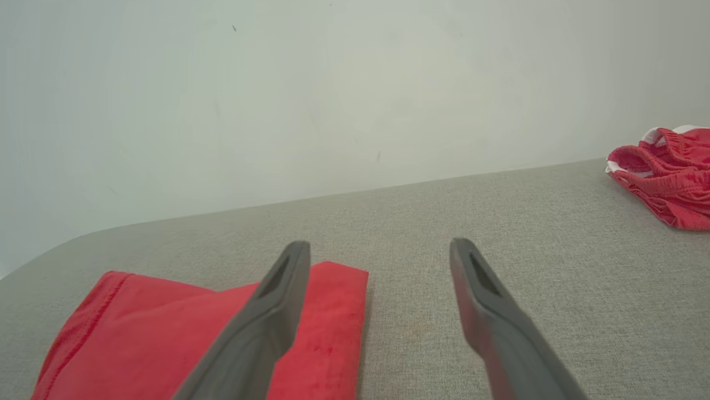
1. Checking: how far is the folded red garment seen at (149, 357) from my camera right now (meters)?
~0.220 meters
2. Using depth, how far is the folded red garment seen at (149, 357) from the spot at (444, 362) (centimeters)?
~18.2 centimeters
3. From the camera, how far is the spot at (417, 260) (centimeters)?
~29.3 centimeters
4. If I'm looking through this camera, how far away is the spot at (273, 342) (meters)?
~0.079 meters
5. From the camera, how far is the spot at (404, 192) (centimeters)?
~44.5 centimeters
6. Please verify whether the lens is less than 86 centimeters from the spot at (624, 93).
yes
